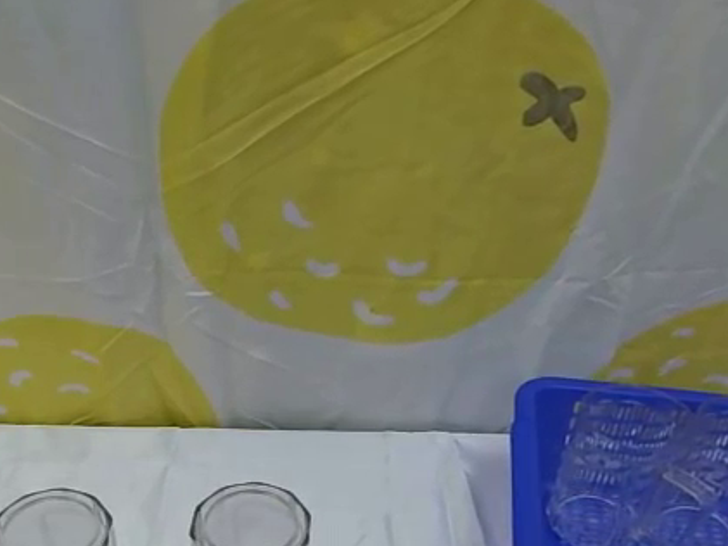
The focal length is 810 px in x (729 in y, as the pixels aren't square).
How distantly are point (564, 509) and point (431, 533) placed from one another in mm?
107

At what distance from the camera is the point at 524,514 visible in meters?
0.54

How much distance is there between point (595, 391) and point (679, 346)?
0.538 ft

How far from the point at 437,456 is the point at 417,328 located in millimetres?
133

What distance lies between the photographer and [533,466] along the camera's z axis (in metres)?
0.57

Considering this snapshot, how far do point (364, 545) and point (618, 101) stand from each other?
40.6 cm

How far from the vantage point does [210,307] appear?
675 millimetres

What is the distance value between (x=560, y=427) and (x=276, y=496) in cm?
24.8

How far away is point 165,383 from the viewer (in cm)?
72.0

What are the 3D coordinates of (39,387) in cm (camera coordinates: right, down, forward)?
(-29.6, 11.4, 70.5)

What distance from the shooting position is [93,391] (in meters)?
0.71

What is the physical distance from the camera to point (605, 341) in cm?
72.5

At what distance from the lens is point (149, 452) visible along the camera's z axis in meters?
0.70

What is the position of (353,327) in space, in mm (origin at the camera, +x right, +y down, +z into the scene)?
(-9, 52, 685)

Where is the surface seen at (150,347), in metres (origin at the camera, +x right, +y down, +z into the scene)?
(-0.188, 0.072, 0.698)

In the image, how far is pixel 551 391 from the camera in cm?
63.6

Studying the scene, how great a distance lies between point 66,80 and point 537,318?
417 mm

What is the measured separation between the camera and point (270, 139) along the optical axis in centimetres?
59.3
